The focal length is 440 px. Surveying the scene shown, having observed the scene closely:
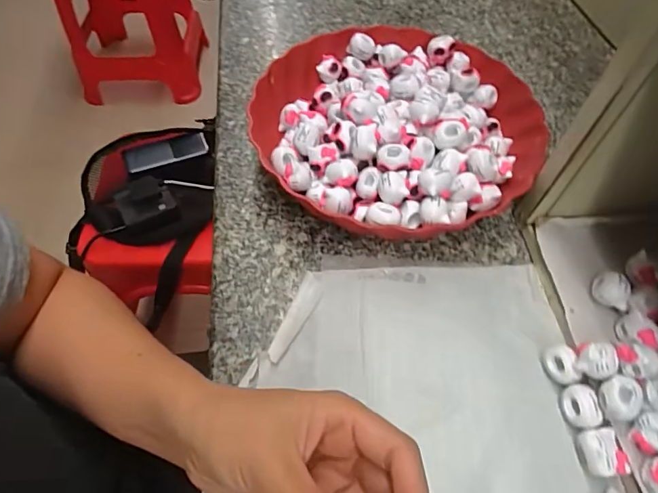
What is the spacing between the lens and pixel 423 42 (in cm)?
43.2

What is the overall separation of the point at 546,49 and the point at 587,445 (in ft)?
1.411

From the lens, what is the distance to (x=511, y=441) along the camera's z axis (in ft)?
0.888

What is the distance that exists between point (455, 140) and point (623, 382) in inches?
7.56

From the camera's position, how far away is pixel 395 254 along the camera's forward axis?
0.344 meters

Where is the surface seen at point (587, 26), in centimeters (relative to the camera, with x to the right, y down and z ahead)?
(30.9, -26.4, 53.1)

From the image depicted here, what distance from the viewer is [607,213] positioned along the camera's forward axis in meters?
0.327

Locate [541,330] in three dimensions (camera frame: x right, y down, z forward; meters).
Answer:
(0.148, 0.059, 0.310)

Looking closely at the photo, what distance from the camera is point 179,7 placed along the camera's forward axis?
68.88 inches

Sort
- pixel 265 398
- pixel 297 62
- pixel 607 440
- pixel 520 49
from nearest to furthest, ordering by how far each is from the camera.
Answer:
pixel 265 398
pixel 607 440
pixel 297 62
pixel 520 49

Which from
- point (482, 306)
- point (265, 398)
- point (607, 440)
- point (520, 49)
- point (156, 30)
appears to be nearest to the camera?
point (265, 398)

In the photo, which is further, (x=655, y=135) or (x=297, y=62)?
(x=297, y=62)

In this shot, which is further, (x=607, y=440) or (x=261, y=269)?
(x=261, y=269)

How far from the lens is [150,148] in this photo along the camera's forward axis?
680 mm

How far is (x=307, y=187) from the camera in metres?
0.334

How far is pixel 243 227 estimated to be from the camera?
35.7cm

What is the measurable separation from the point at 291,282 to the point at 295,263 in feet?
0.058

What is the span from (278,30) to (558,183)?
1.219 feet

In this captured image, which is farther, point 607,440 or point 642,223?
point 642,223

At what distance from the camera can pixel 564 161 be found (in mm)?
294

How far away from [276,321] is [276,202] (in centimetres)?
11.0

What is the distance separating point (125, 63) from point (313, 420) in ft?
5.681

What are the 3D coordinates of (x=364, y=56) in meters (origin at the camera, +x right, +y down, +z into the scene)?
(0.035, -0.188, 0.432)
